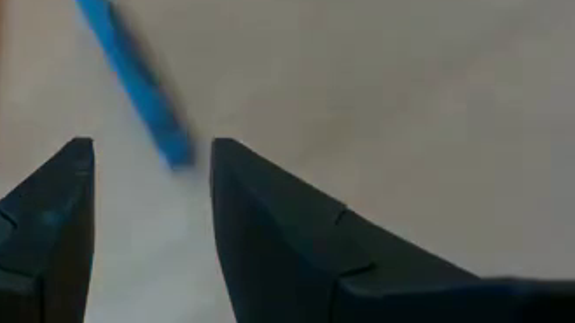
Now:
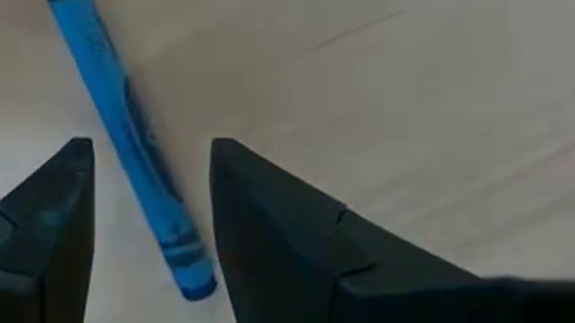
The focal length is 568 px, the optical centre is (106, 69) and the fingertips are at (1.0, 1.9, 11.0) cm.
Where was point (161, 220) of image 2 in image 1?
[149, 110]
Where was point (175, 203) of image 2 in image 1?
[159, 95]
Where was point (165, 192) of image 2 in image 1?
[151, 89]
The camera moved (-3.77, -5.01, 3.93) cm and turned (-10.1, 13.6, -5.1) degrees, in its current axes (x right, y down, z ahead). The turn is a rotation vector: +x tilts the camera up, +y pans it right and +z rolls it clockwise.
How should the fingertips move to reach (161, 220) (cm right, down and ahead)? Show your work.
In image 1: (149, 110)
Lens distortion: small
Without the rotation = (149, 110) rotated by (10.1, -13.6, 5.1) degrees = (14, 7)
Disparity in y = 7 - 220 = -213 px
Pixels from centre = 7 - 69 = -62 px
Depth = (focal length · move down - pixels from centre · move ahead) / disparity = (568 · (-5.01) - (-62) · 3.93) / (-213) = (-2845.68 - (-243.66)) / (-213) = -2602.02 / (-213) = 12.2 cm
Right of the camera = (x - centre x) · depth / focal length = (161 - 106) · 12.2 / 568 = 1.2 cm
Down from the camera = (y - centre y) · depth / focal length = (220 - 69) · 12.2 / 568 = 3.2 cm
Offset = (right, down, depth) - fingertips = (1.2, 3.2, 12.2) - (1.0, 1.9, 11.0) = (0.2, 1.3, 1.2) cm
Between the fingers? maybe
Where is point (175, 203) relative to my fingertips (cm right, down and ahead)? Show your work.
In image 1: (159, 95)
Lens distortion: small
Without the rotation = (159, 95) rotated by (10.1, -13.6, 5.1) degrees = (25, -7)
Disparity in y = -7 - 203 = -210 px
Pixels from centre = -7 - 69 = -76 px
Depth = (focal length · move down - pixels from centre · move ahead) / disparity = (568 · (-5.01) - (-76) · 3.93) / (-210) = (-2845.68 - (-298.68)) / (-210) = -2547 / (-210) = 12.1 cm
Right of the camera = (x - centre x) · depth / focal length = (175 - 106) · 12.1 / 568 = 1.5 cm
Down from the camera = (y - centre y) · depth / focal length = (203 - 69) · 12.1 / 568 = 2.9 cm
Offset = (right, down, depth) - fingertips = (1.5, 2.9, 12.1) - (1.0, 1.9, 11.0) = (0.5, 1.0, 1.1) cm
Between the fingers? maybe
